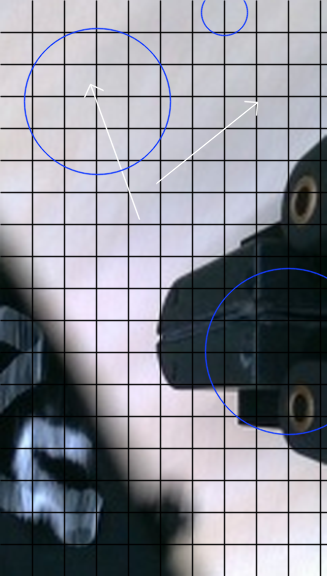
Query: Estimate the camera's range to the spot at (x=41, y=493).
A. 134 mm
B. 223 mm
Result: A
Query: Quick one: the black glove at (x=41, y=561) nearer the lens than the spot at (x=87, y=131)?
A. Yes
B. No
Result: A
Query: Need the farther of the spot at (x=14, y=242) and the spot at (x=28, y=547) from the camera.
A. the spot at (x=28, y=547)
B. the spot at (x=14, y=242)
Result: B
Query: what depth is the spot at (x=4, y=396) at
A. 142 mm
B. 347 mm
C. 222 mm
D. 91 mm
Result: A
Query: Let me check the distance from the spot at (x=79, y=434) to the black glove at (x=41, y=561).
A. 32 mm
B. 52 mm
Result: A
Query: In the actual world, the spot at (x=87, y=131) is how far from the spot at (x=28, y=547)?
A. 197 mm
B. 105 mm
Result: B
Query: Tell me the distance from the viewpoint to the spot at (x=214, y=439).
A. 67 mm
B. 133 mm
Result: B
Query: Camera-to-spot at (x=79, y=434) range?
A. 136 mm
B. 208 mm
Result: A
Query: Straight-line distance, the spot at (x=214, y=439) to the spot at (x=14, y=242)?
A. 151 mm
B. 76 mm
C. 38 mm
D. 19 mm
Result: B
